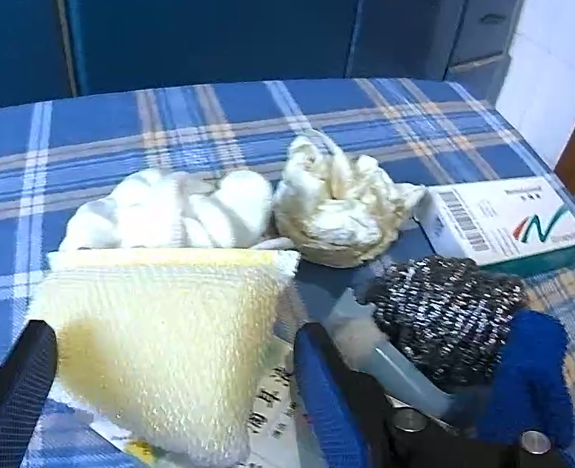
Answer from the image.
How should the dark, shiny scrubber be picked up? Grip it gently but firmly around its middle, since its curly strands could snag or pull loose.
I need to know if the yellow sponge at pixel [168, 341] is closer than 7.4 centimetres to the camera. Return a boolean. False
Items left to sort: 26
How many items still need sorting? 26 items
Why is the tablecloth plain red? It isn't plain red; it's a blue plaid with white and tan stripes.
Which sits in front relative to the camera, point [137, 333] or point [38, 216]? It looks like point [137, 333] is nearer.
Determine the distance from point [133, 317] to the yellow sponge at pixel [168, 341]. Estimated: 1.2 centimetres.
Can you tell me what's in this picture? A pale yellow sponge-like pad, a dark shiny scrubber, crumpled white and cream bundles and a white and green box sit on a blue plaid cloth, with parts of a gripper at the bottom edge.
